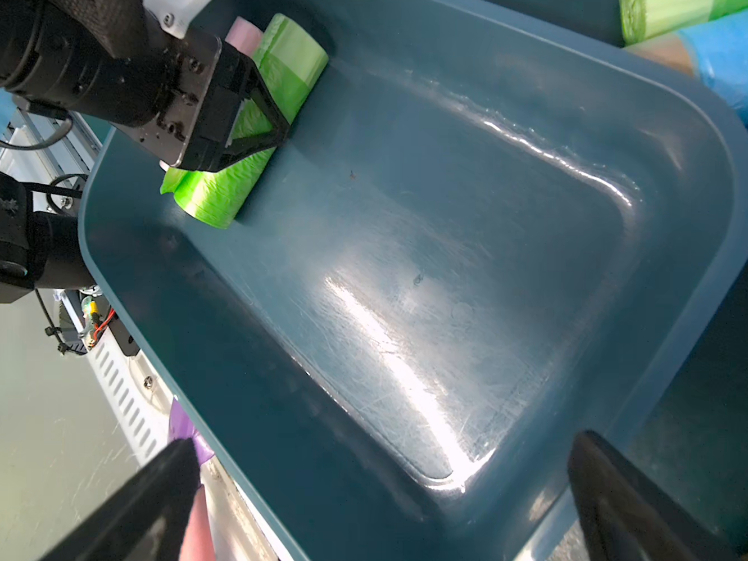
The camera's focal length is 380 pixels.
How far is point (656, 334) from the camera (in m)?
0.141
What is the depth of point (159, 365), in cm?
23.3
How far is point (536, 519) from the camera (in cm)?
14.4
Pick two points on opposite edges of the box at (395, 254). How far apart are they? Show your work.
True size ≈ 25.0 cm
Edge pixels: (232, 472), (566, 28)
Apparent size = √((566 - 232)² + (472 - 28)²) = 556 px
